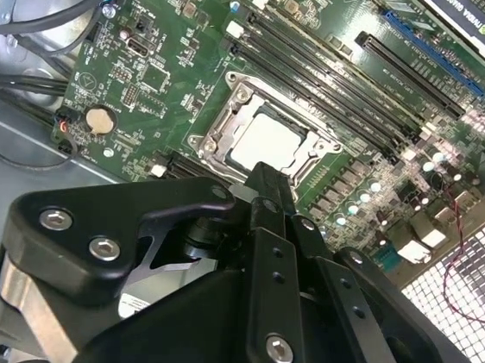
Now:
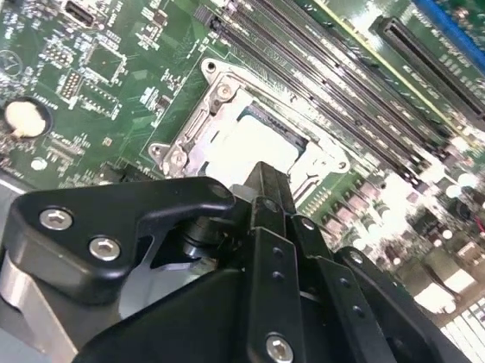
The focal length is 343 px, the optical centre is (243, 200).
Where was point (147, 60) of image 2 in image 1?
[185, 74]
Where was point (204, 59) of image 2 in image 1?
[227, 72]
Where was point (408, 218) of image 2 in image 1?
[394, 188]
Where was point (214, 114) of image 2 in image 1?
[236, 112]
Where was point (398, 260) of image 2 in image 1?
[385, 222]
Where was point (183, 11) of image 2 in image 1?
[210, 38]
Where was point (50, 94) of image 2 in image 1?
[116, 102]
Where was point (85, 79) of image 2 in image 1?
[140, 90]
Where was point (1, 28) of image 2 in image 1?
[82, 57]
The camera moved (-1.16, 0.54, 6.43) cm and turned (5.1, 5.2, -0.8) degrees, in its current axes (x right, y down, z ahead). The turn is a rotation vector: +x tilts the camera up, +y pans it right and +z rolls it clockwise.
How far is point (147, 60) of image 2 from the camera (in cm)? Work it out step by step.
Match in image 1: (185, 74)
Lens distortion: small
Without the rotation = (185, 74) rotated by (-5.1, -5.2, 0.8) degrees = (156, 105)
Shift in y = 105 - 60 = 45 px
Pixels from centre = 105 - 200 = -95 px
Depth = (focal length * move down - pixels from centre * move ahead) / shift = (343 * 0.54 - (-95) * 6.43) / 45 = (185.22 - (-610.85)) / 45 = 796.07 / 45 = 17.7 cm
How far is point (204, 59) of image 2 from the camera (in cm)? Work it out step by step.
Match in image 1: (227, 72)
Lens distortion: small
Without the rotation = (227, 72) rotated by (-5.1, -5.2, 0.8) degrees = (198, 104)
Shift in y = 104 - 59 = 45 px
Pixels from centre = 104 - 200 = -96 px
Depth = (focal length * move down - pixels from centre * move ahead) / shift = (343 * 0.54 - (-96) * 6.43) / 45 = (185.22 - (-617.28)) / 45 = 802.5 / 45 = 17.8 cm
